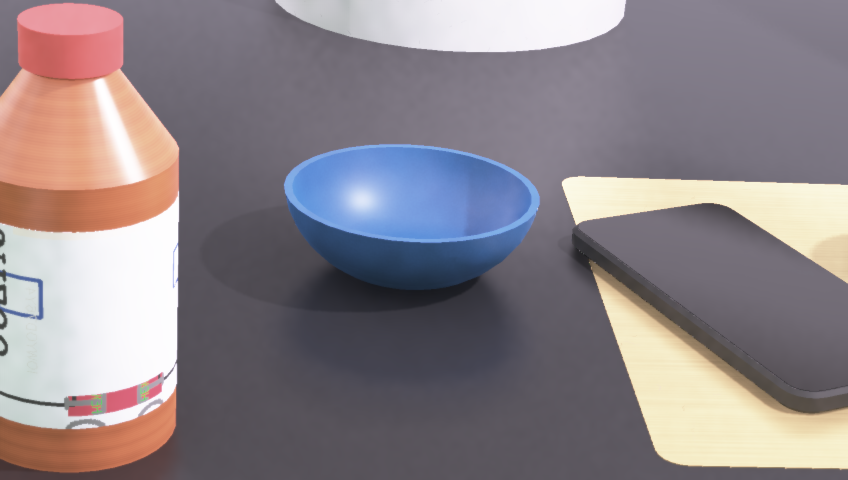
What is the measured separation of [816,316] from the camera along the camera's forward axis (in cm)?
70.4

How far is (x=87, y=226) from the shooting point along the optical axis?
55.9 centimetres

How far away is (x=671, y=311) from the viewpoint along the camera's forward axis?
708 mm

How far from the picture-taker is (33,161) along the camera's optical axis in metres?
0.555

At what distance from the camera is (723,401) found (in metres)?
0.657

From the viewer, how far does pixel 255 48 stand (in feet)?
3.182

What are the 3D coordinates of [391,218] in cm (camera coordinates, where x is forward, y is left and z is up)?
(76.6, 1.3, 0.8)

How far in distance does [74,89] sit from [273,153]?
28.4 cm

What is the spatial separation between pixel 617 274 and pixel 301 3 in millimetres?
336

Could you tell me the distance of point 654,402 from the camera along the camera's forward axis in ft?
2.144

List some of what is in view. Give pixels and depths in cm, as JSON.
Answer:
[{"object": "bottle", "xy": [84, 251], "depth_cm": 56.2}]

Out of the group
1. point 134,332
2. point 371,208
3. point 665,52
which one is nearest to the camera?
point 134,332

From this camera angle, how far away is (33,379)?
57.8cm

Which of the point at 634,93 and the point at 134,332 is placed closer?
the point at 134,332

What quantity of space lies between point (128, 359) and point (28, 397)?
3.2 cm

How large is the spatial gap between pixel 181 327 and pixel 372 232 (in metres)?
0.105

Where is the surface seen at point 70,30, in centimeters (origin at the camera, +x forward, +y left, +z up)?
(55.6, 10.0, 6.0)

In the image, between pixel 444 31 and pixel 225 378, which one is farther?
pixel 444 31
